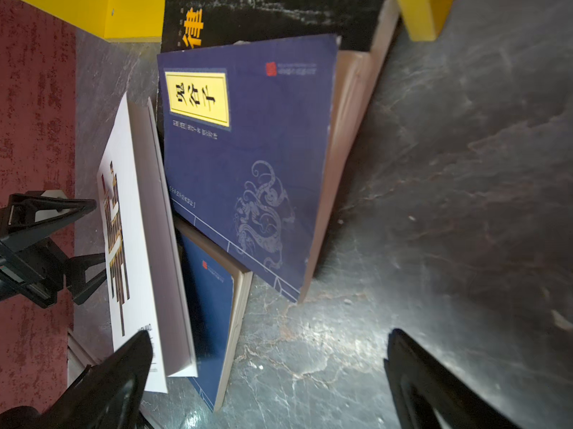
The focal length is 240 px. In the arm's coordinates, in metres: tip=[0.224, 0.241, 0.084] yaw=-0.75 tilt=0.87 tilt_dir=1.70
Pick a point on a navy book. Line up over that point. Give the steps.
Navy book: pixel (247, 97)
Going straight down, the gripper lands at: (344, 299)
Offset right in the picture: about -0.035 m
Offset up in the picture: about 0.114 m
Picture right, in the arm's axes = (cos(yaw), sin(yaw)) = (cos(-0.75), sin(-0.75)) = (0.732, -0.682)
Picture up, in the arm's axes = (-sin(yaw), cos(yaw)) = (0.682, 0.732)
Move = offset right * picture right + offset up * picture up = -0.035 * (0.732, -0.682) + 0.114 * (0.682, 0.732) = (0.052, 0.107) m
Target = tip + move = (0.224, 0.241) + (0.052, 0.107) = (0.276, 0.348) m
Length of the move = sqrt(0.052^2 + 0.107^2) = 0.119 m
Already lined up (within 0.02 m)? 0.119 >= 0.02, so no
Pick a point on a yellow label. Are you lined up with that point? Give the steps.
Yellow label: pixel (197, 91)
Going straight down, the gripper lands at: (344, 299)
Offset right in the picture: about -0.087 m
Offset up in the picture: about 0.135 m
Picture right, in the arm's axes = (cos(yaw), sin(yaw)) = (cos(-0.75), sin(-0.75)) = (0.732, -0.682)
Picture up, in the arm's axes = (-sin(yaw), cos(yaw)) = (0.682, 0.732)
Move = offset right * picture right + offset up * picture up = -0.087 * (0.732, -0.682) + 0.135 * (0.682, 0.732) = (0.028, 0.158) m
Target = tip + move = (0.224, 0.241) + (0.028, 0.158) = (0.252, 0.399) m
Length of the move = sqrt(0.028^2 + 0.158^2) = 0.160 m
Lined up (within 0.02 m)? 0.160 >= 0.02, so no
